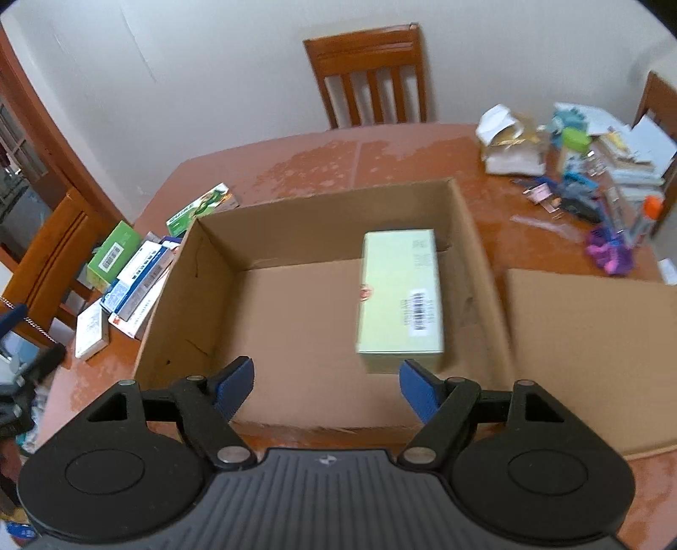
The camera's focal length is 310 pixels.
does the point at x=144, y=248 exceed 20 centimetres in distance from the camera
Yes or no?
Yes
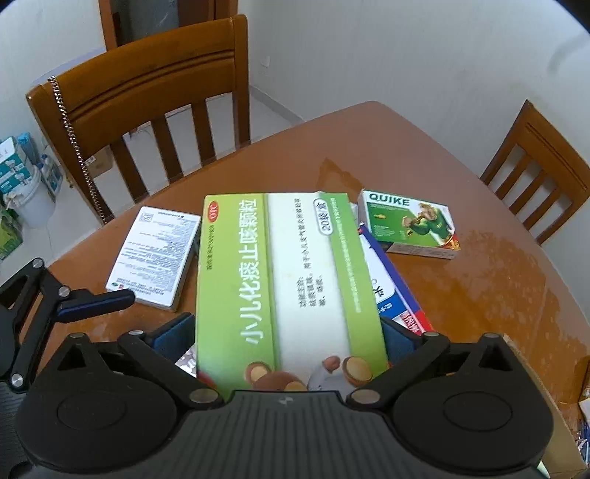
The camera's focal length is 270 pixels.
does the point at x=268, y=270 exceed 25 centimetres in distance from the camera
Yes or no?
No
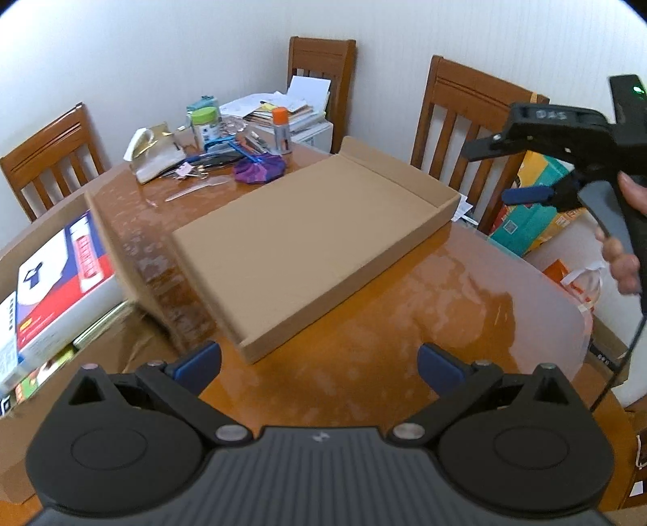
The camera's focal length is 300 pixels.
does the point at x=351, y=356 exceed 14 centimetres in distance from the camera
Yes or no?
Yes
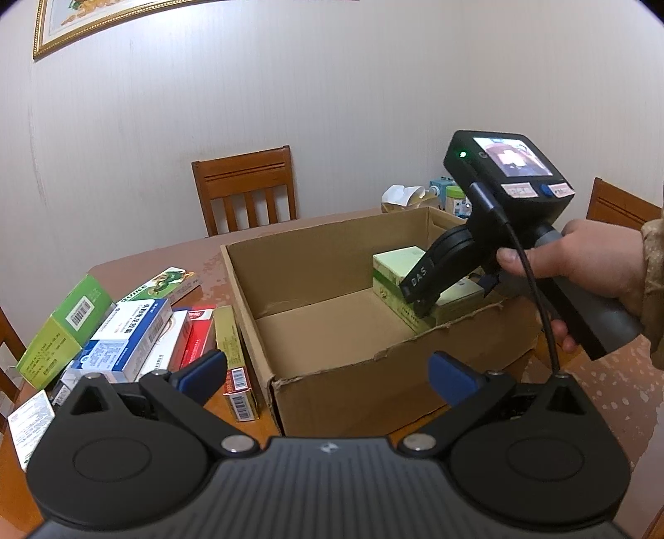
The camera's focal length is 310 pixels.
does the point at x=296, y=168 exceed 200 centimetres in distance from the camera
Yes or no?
No
